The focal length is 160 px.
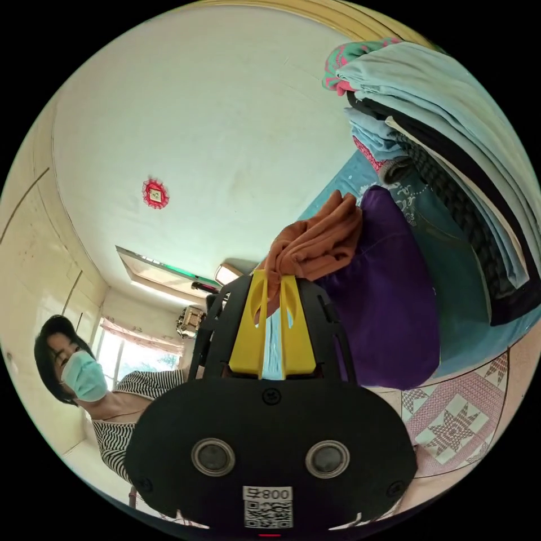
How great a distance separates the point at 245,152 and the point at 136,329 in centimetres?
401.4

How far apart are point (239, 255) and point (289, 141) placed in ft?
3.876

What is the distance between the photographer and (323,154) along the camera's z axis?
0.852 meters

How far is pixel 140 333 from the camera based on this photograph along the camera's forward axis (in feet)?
8.950

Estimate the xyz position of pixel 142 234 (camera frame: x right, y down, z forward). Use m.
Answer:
(-1.459, -0.460, 1.419)

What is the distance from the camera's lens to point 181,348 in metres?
3.100

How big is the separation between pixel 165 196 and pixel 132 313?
10.818ft

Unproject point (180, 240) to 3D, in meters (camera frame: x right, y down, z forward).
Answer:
(-0.961, -0.365, 1.503)

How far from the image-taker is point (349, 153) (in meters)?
0.813

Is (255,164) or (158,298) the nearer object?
(255,164)

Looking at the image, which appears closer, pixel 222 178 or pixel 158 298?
pixel 222 178

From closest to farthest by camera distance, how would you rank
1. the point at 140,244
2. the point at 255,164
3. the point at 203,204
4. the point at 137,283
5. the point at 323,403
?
the point at 323,403
the point at 255,164
the point at 203,204
the point at 140,244
the point at 137,283

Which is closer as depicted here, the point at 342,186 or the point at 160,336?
the point at 342,186

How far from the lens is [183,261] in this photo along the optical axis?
5.921 ft

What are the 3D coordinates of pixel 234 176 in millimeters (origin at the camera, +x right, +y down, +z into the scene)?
(-263, -716, 1007)

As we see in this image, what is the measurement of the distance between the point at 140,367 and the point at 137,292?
176.3 centimetres

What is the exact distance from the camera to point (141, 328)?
2.794m

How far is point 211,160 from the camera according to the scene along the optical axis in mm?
901

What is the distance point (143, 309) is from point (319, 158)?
4.290 meters

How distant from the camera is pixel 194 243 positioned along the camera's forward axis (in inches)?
60.66

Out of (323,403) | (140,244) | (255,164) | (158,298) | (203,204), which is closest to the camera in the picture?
(323,403)

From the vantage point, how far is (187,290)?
2.584 metres

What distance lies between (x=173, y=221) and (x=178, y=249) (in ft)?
1.365
